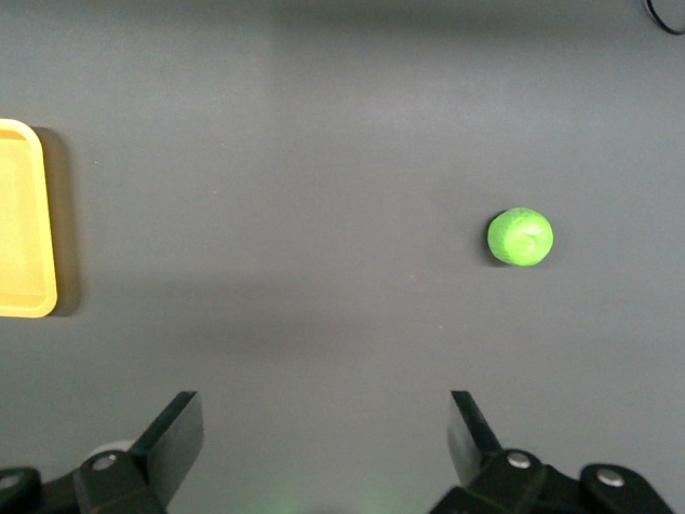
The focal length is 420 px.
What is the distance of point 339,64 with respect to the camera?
0.522 m

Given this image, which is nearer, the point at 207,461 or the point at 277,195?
the point at 277,195

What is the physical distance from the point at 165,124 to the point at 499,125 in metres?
0.431

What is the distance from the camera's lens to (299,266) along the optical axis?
0.577 metres

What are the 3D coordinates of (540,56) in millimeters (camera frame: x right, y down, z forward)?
(246, -249, 514)

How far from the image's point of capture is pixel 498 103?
52.7cm

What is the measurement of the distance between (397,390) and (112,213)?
0.472 metres

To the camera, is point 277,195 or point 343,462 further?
point 343,462

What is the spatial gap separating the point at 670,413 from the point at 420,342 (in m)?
0.390

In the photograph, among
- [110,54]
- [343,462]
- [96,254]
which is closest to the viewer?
[110,54]

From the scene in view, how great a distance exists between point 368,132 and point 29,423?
67.4cm

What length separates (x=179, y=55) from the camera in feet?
1.720

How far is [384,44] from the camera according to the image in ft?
1.693

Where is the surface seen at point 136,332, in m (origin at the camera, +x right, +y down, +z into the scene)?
(-0.299, 0.109, 0.604)

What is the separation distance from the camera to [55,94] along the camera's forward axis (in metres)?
0.538

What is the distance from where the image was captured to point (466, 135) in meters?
0.536

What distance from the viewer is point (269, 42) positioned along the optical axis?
0.519m

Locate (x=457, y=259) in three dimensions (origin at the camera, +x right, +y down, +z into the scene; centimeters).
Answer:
(15.7, 0.4, 57.0)

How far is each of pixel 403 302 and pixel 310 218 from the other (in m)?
0.174

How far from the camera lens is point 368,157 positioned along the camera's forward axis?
545 mm

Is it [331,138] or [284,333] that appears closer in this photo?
[331,138]

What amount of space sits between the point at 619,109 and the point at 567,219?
149 millimetres

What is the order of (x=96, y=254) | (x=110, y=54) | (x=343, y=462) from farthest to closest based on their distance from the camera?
(x=343, y=462) → (x=96, y=254) → (x=110, y=54)
